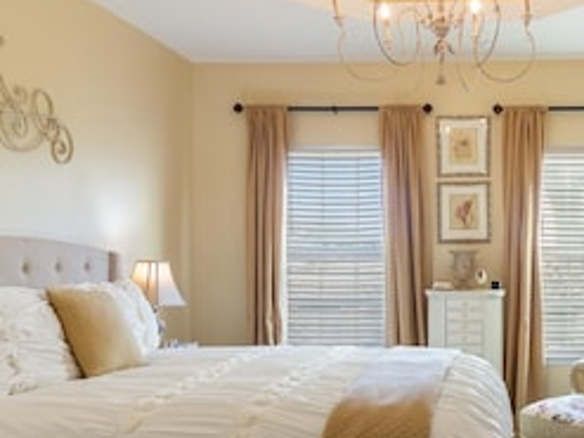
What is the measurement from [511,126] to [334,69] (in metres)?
1.38

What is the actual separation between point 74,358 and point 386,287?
2455 mm

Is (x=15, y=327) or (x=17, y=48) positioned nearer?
(x=15, y=327)

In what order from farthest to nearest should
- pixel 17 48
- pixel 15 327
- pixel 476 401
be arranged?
pixel 17 48 → pixel 15 327 → pixel 476 401

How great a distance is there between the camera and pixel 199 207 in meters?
5.31

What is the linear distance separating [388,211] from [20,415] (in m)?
3.00

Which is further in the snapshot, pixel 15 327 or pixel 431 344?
pixel 431 344

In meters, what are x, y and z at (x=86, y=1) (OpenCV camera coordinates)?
(-1.06, -1.19, 4.15)

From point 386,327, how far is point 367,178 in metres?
1.12

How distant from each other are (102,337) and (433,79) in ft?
9.79

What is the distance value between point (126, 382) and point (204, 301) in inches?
100

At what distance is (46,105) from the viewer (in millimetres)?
3804

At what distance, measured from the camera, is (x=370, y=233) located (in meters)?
4.99

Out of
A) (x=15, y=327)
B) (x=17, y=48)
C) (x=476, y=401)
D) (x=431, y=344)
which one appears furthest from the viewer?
(x=431, y=344)

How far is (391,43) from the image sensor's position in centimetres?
453

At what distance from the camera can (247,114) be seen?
5.20 meters

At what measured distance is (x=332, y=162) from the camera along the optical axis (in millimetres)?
5091

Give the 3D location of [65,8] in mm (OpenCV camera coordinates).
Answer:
(-1114, -1090, 3967)

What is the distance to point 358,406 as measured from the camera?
211 centimetres

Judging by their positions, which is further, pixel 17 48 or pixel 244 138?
pixel 244 138

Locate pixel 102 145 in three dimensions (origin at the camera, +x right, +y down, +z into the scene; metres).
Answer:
(-1.02, -0.41, 4.26)

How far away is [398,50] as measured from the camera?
15.3ft

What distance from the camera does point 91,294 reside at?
10.4 feet
